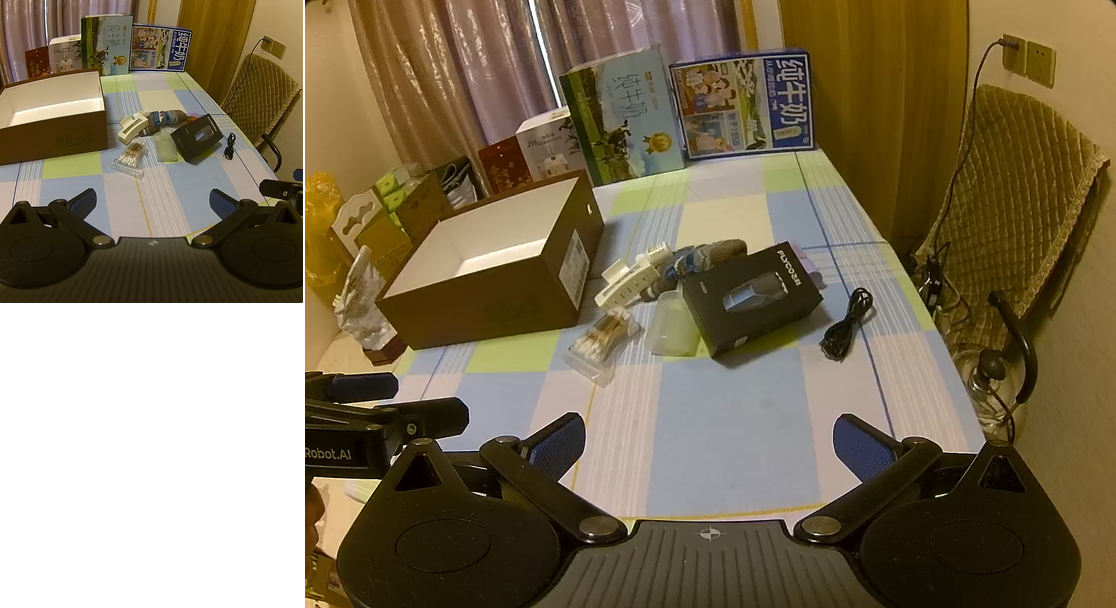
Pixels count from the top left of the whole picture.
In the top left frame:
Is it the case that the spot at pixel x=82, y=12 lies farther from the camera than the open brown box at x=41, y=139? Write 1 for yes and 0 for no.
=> 1
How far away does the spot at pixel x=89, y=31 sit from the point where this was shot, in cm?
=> 50.7cm
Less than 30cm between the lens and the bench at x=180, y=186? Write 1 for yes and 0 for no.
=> 0
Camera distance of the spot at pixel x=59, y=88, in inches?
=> 18.7in
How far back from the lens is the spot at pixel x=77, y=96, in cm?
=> 52.1cm
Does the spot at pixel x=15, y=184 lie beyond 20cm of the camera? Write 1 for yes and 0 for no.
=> 1
